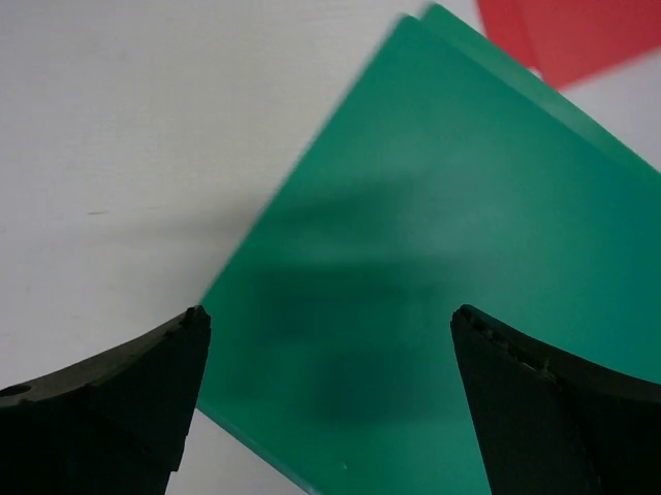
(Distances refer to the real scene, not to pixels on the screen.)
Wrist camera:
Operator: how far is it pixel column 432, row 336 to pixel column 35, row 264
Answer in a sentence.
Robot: That's roughly 0.232 m.
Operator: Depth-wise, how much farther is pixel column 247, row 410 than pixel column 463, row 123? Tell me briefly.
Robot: 0.032 m more distance.
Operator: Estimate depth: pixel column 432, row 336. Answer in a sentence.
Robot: It's roughly 0.213 m from the lens.
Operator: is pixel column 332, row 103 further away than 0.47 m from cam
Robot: no
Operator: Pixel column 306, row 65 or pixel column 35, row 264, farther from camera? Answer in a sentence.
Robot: Pixel column 35, row 264 is deeper.
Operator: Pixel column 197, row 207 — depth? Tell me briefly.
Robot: Around 0.221 m.
